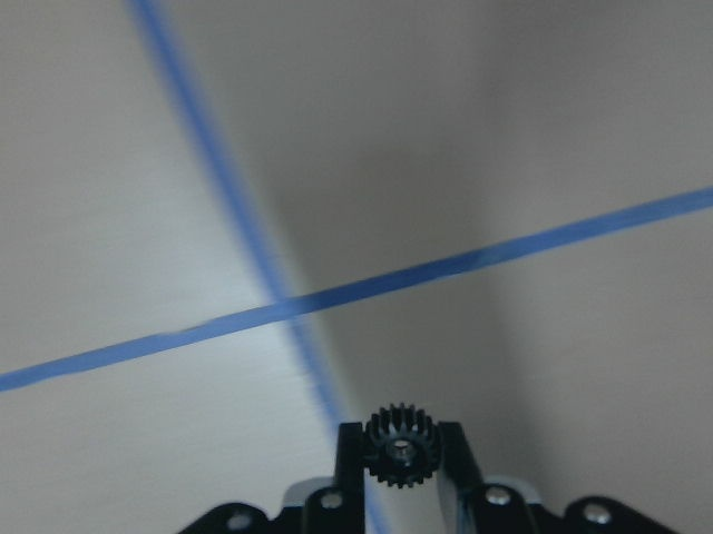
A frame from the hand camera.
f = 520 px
A string stretched from the spot at [28, 354] to the spot at [496, 467] would measure 0.27 m.
The estimated distance from the spot at [540, 484] to the spot at [101, 248] is 0.28 m.
The segment joining the spot at [332, 91] and the spot at [633, 464] has a length of 0.27 m.
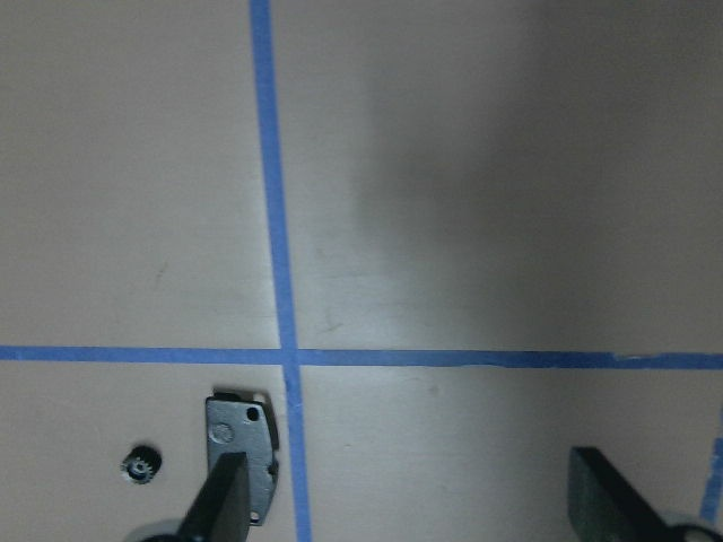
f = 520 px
A string stretched from the spot at [664, 421] to the spot at [32, 199] would measure 0.37 m.
The estimated distance from the spot at [583, 95] to the spot at [73, 278] is 0.29 m.
The segment joining the spot at [700, 26] and the spot at [93, 96] has a length of 0.29 m.
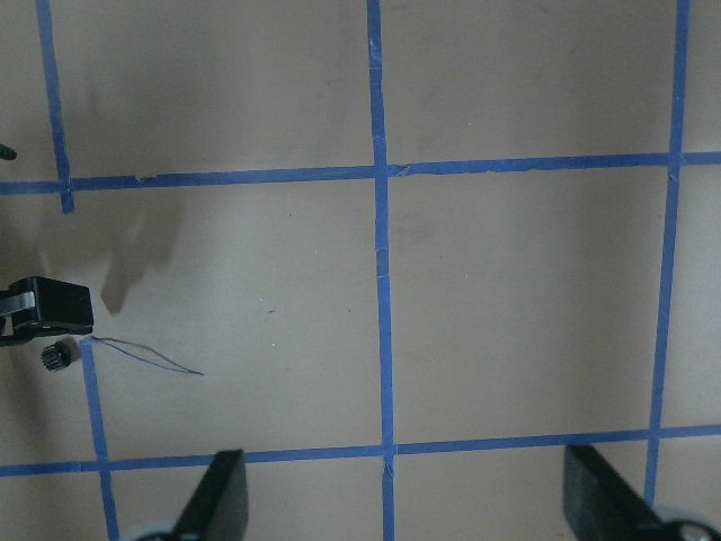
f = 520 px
A string stretched from the spot at [641, 420] to the spot at [138, 47] would measure 0.52 m.
The estimated distance from the spot at [276, 69] to the spot at [542, 136] is 0.21 m.
The segment joining the spot at [652, 177] and the spot at [29, 219] has a length of 0.50 m.
